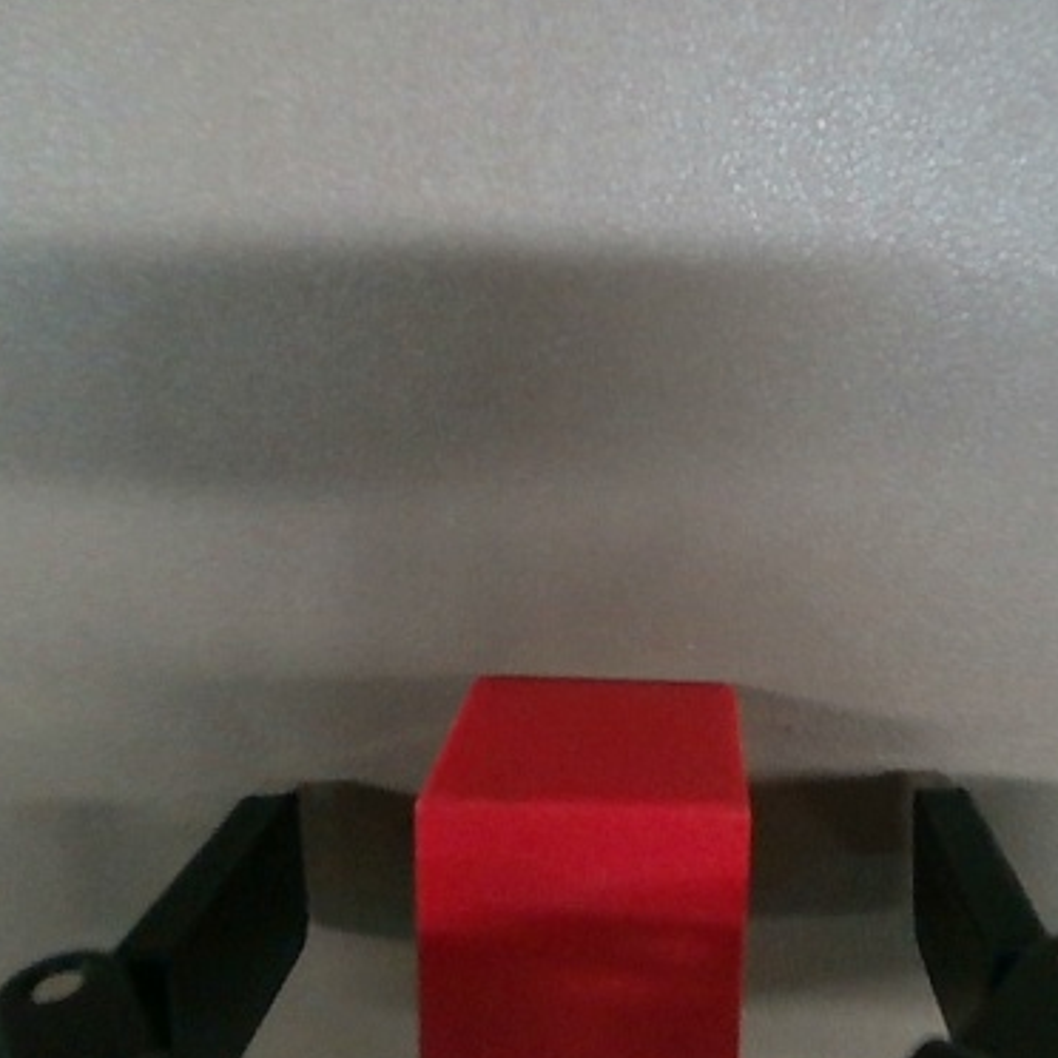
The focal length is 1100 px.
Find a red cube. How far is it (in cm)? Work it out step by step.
Location: (584, 885)
Endpoints: (416, 885), (749, 885)
Size in the image = 749 - 416 = 333 px
Physical size ≈ 3.5 cm
Depth = focal length × physical size / size in the image = 1100 × 3.5 / 333 = 11.6 cm
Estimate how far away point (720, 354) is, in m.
0.136
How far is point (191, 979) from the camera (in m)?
0.117
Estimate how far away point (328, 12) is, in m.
0.130
